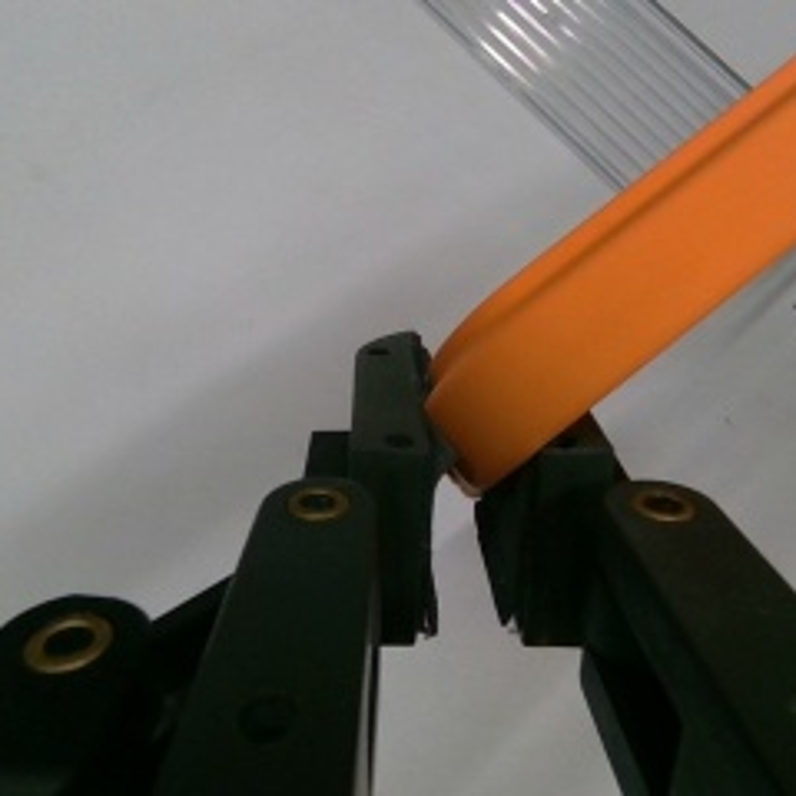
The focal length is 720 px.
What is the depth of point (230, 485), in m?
0.234
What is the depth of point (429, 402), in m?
0.096
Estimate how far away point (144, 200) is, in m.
0.265
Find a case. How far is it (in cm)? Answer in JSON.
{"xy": [698, 233], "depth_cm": 8.7}
